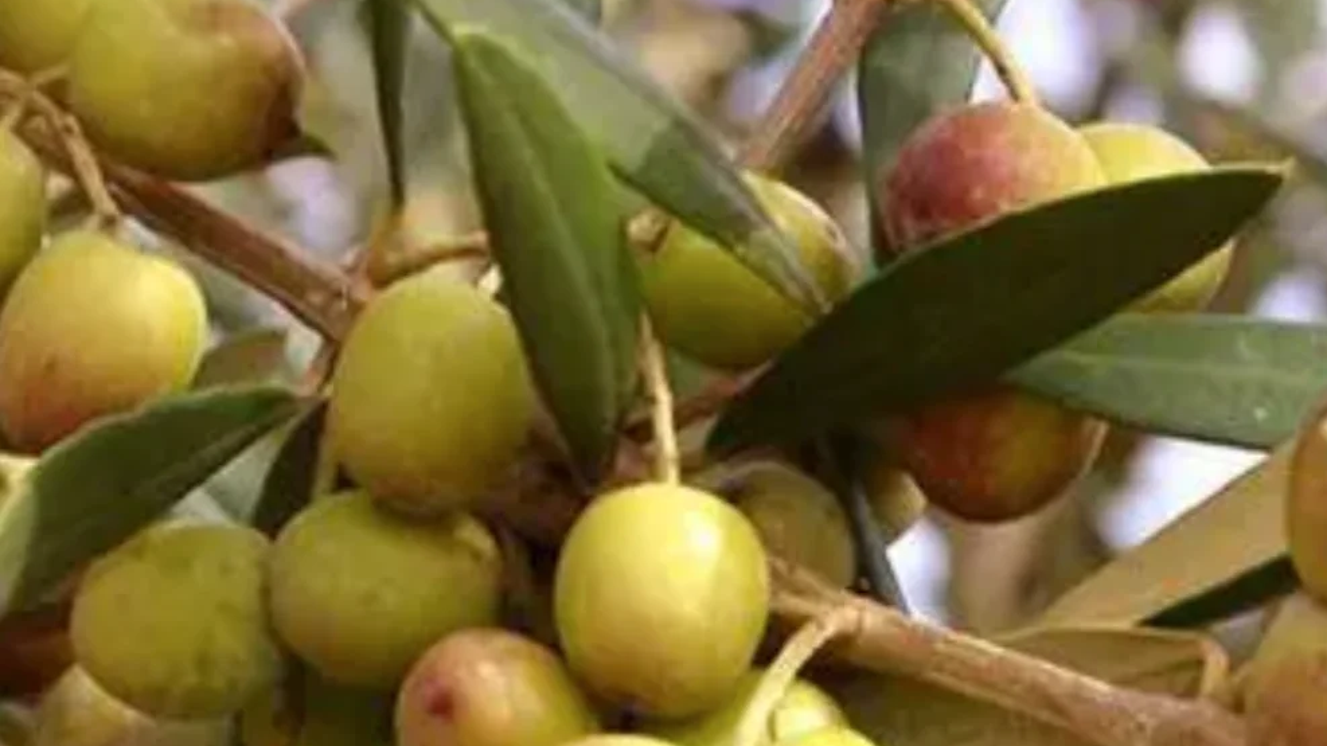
- the narrow green leaf at 990,303 breadth (m): 0.011
- the narrow green leaf at 990,303 observed depth (m): 0.507
- length estimate for the narrow green leaf at 990,303 (m): 0.051
- the olive fruit stem at 768,706 depth (m): 0.484
